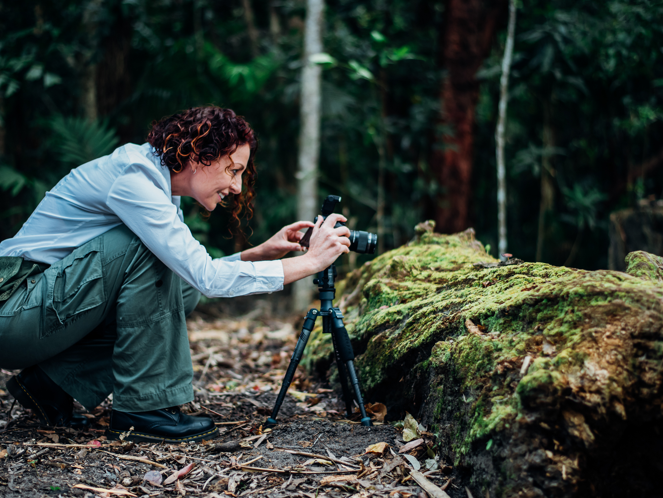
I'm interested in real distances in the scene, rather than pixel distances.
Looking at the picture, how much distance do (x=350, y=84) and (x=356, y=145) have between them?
2.62 feet

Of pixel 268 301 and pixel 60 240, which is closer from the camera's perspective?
pixel 60 240

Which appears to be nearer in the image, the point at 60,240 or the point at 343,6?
the point at 60,240

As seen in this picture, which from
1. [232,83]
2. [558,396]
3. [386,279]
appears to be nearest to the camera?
[558,396]

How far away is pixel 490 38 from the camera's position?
641cm

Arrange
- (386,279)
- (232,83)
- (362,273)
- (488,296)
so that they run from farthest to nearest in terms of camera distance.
1. (232,83)
2. (362,273)
3. (386,279)
4. (488,296)

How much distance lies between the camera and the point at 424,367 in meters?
2.30

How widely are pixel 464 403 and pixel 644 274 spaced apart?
803mm

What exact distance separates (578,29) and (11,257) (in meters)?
5.68

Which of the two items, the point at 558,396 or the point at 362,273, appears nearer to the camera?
the point at 558,396

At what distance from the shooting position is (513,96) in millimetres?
6605

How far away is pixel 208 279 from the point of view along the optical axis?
2252 mm

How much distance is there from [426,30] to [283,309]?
13.1ft

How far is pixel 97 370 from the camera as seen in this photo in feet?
8.47

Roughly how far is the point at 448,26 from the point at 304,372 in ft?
15.3

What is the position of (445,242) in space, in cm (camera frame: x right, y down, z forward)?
(71, -4, 338)

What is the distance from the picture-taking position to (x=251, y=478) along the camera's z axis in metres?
2.05

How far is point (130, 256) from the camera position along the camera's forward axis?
2.37 metres

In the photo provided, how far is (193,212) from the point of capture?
5.35m

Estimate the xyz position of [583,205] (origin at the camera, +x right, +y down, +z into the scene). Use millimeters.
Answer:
(2963, -509, 6340)

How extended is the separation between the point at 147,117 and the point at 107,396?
12.8 feet

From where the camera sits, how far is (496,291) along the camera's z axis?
7.47 feet

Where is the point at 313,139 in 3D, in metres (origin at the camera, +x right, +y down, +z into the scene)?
(-0.18, -1.14, 5.75)
